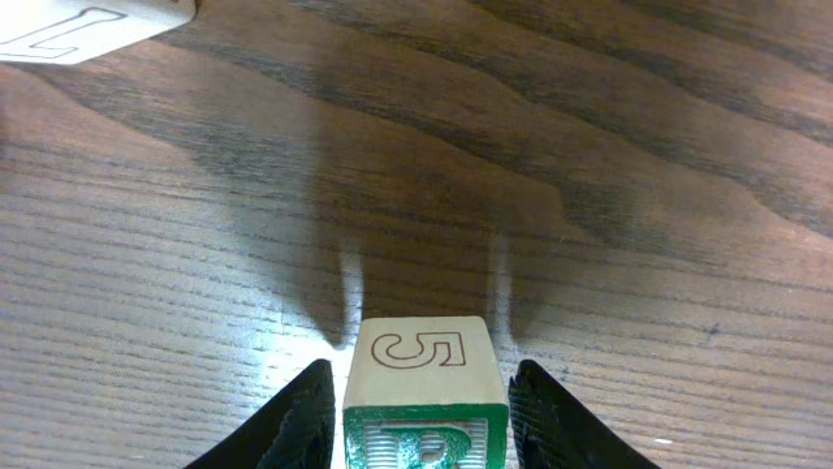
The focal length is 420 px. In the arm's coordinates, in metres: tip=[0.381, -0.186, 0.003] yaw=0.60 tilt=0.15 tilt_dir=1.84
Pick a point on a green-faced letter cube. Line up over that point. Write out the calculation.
Green-faced letter cube: at (419, 379)
Going straight down, the gripper lands at: (415, 384)
Offset right in the picture ≈ 0.000 m
Offset up in the picture ≈ 0.009 m
Picture right, in the arm's axes = (cos(yaw), sin(yaw)) = (cos(0.60), sin(0.60)) = (0.825, 0.565)
Picture up, in the arm's axes = (-sin(yaw), cos(yaw)) = (-0.565, 0.825)
Move = offset right · picture right + offset up · picture up = 0.000 · (0.825, 0.565) + 0.009 · (-0.565, 0.825) = (-0.005, 0.007) m
Target = tip + move = (0.381, -0.186) + (-0.005, 0.007) = (0.376, -0.179) m
Length of the move = √((-0.005)² + 0.007²) = 0.009 m
Lined up before the move (within 0.02 m)? 0.009 < 0.02, so yes
